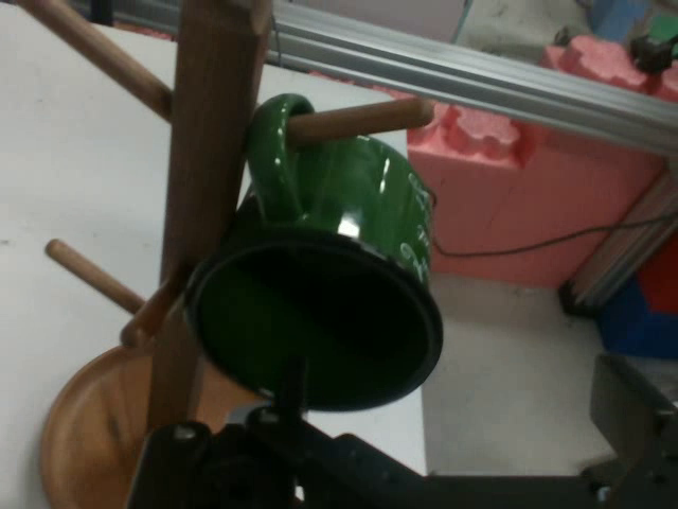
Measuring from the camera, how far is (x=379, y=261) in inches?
8.00

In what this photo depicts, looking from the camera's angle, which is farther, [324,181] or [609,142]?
[609,142]

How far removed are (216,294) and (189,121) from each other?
0.078 m

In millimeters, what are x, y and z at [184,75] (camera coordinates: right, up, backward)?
(-44, 51, -185)

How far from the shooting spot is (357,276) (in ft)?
0.906

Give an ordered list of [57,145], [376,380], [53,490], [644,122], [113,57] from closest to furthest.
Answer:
[113,57] < [376,380] < [53,490] < [57,145] < [644,122]

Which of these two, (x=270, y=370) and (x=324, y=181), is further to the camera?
(x=270, y=370)

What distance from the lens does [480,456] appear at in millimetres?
1221

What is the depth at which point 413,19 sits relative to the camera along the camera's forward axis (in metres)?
1.186

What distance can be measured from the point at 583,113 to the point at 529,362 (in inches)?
22.62

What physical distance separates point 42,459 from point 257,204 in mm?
273

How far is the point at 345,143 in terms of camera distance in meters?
0.230

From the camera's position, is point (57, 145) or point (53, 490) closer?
point (53, 490)

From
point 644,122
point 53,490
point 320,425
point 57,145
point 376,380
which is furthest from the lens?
point 644,122

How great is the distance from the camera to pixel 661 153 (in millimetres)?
1126

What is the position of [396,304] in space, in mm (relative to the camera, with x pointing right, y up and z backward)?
(23, -21, -256)

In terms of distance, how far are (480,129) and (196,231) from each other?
3.455ft

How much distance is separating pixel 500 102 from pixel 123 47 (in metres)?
0.596

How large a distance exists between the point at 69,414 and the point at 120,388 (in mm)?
35

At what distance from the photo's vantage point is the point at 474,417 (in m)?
1.275

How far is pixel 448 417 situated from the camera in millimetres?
1259

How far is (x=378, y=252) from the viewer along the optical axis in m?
0.204

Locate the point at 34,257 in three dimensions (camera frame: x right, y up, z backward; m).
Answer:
(-0.244, -0.003, -0.517)
